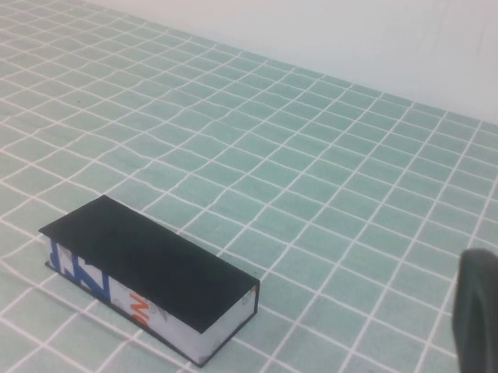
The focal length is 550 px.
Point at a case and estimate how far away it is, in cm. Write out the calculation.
Position in the image: (151, 275)
Endpoints: (66, 215), (238, 329)
Span in pixels = √((238 - 66)² + (329 - 215)²) = 206 px
Physical span ≈ 17.2 cm
Distance = focal length · physical span / span in pixels = 550 · 17.2 / 206 = 45.9 cm
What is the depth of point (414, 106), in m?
0.84
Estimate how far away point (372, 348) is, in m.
0.44
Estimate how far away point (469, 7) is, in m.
0.75
